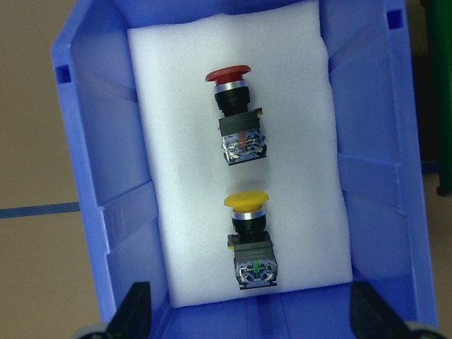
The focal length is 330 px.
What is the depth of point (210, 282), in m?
0.307
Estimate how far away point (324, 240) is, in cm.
30.1
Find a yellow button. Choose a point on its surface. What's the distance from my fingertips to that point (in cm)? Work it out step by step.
Where the fingertips would meet: pixel (253, 288), depth ≈ 16.0 cm
Yellow button: pixel (248, 201), depth ≈ 27.2 cm
Ahead = object depth − fingertip depth = 27.2 − 16.0 = 11.2 cm
Right of the fingertips ≈ 0.5 cm
Down from the fingertips ≈ -3.2 cm
Straight-line distance = √(ahead² + right² + down²) = √(11.2² + 0.5² + (-3.2)²) = 11.7 cm
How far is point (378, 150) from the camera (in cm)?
21.2
